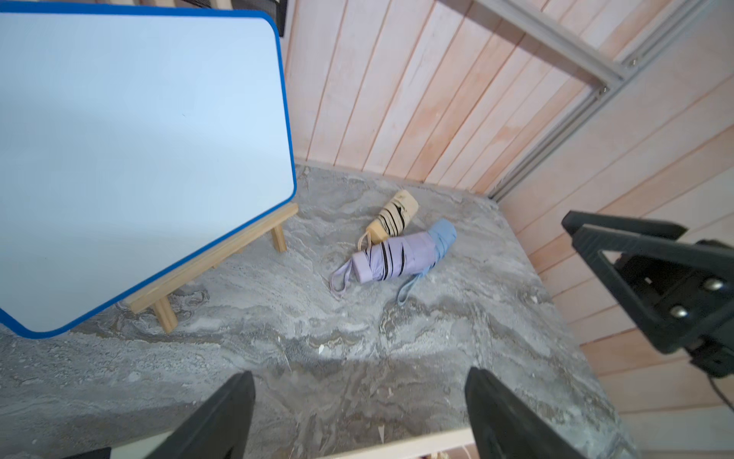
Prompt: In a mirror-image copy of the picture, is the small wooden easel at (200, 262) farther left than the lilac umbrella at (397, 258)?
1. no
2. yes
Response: 1

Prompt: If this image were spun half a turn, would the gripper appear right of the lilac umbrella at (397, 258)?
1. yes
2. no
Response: 1

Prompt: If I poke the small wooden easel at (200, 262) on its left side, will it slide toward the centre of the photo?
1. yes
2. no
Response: 1

